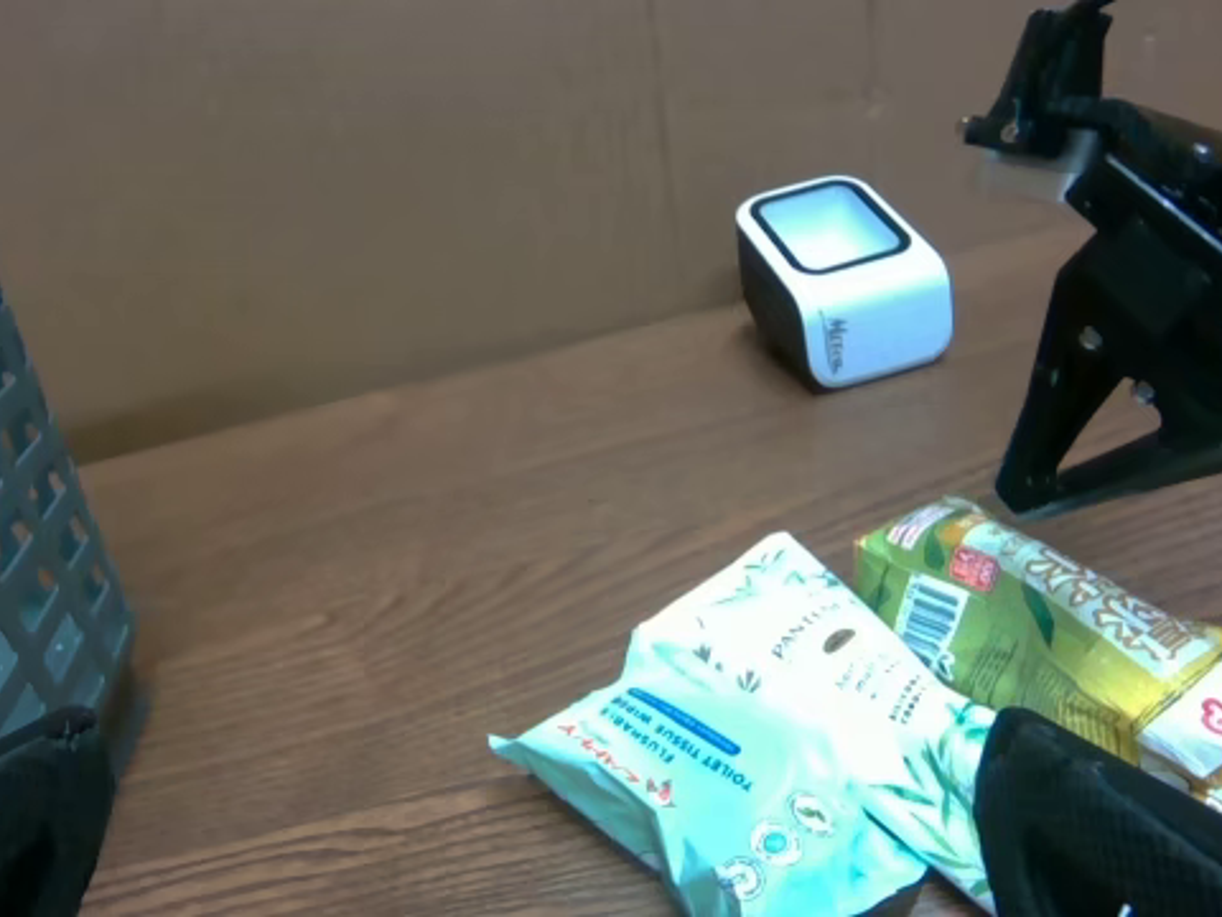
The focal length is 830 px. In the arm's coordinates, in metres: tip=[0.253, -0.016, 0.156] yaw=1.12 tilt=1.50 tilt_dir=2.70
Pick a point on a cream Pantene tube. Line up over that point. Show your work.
Cream Pantene tube: at (772, 622)
Where the gripper would land: below the image
Error right in the image ~ 0.062 m
Error up in the image ~ 0.159 m
Image right, in the arm's axes = (cos(yaw), sin(yaw)) = (cos(1.12), sin(1.12)) = (0.436, 0.900)
Image up, in the arm's axes = (-sin(yaw), cos(yaw)) = (-0.900, 0.436)
Move = error right * image right + error up * image up = 0.062 * (0.436, 0.900) + 0.159 * (-0.900, 0.436) = (-0.116, 0.125) m
New position = tip + move = (0.253, -0.016) + (-0.116, 0.125) = (0.137, 0.109) m
Distance to move = sqrt((-0.116)**2 + 0.125**2) = 0.171 m
Lined up before the move (within 0.02 m)? 0.171 >= 0.02, so no
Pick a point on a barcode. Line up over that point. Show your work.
Barcode: at (930, 607)
Where the gripper would land: below the image
Error right in the image ~ 0.116 m
Error up in the image ~ 0.155 m
Image right, in the arm's axes = (cos(yaw), sin(yaw)) = (cos(1.12), sin(1.12)) = (0.436, 0.900)
Image up, in the arm's axes = (-sin(yaw), cos(yaw)) = (-0.900, 0.436)
Move = error right * image right + error up * image up = 0.116 * (0.436, 0.900) + 0.155 * (-0.900, 0.436) = (-0.089, 0.172) m
New position = tip + move = (0.253, -0.016) + (-0.089, 0.172) = (0.164, 0.156) m
Distance to move = sqrt((-0.089)**2 + 0.172**2) = 0.194 m
Lined up before the move (within 0.02 m)? 0.194 >= 0.02, so no
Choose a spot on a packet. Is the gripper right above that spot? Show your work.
Packet: at (1197, 701)
Where the gripper would land: below the image
Error right in the image ~ 0.155 m
Error up in the image ~ 0.087 m
Image right, in the arm's axes = (cos(yaw), sin(yaw)) = (cos(1.12), sin(1.12)) = (0.436, 0.900)
Image up, in the arm's axes = (-sin(yaw), cos(yaw)) = (-0.900, 0.436)
Move = error right * image right + error up * image up = 0.155 * (0.436, 0.900) + 0.087 * (-0.900, 0.436) = (-0.011, 0.177) m
New position = tip + move = (0.253, -0.016) + (-0.011, 0.177) = (0.242, 0.161) m
Distance to move = sqrt((-0.011)**2 + 0.177**2) = 0.177 m
Lined up (within 0.02 m)? 0.177 >= 0.02, so no
